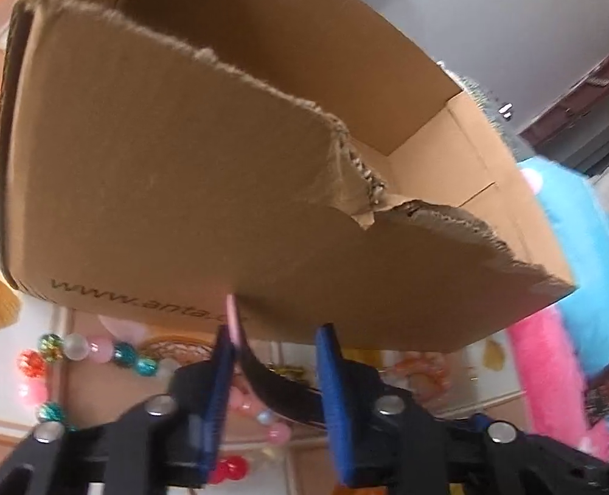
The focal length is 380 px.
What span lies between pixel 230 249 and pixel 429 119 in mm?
323

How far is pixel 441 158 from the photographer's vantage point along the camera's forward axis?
0.329m

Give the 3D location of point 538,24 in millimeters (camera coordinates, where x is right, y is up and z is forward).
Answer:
(1640, 1507, 1842)

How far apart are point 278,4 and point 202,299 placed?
235mm

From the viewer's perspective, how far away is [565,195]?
0.491 metres

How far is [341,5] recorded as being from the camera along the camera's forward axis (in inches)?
9.81

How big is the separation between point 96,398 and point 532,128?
3.315 m

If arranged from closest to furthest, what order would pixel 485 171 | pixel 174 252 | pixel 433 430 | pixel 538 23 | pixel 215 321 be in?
pixel 433 430
pixel 174 252
pixel 215 321
pixel 485 171
pixel 538 23

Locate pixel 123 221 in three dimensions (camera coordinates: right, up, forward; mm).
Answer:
(-42, 6, 79)

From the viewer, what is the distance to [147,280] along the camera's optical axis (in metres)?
0.105

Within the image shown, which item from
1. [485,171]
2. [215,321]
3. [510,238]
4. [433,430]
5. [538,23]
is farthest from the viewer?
[538,23]

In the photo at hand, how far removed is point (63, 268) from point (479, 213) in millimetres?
291

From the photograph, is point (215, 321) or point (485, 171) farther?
point (485, 171)

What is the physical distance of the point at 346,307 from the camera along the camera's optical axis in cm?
14.2

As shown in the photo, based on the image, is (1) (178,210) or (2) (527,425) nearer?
(1) (178,210)

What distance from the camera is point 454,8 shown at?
1.788 metres

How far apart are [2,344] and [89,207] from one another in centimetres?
7.4

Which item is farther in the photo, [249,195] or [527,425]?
[527,425]

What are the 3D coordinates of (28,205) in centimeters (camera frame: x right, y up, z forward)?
(-6.2, 1.0, 6.7)

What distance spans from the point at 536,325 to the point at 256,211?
0.465 metres

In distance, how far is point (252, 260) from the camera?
0.331ft

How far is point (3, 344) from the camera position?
9.5 centimetres

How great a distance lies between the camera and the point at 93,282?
103 mm
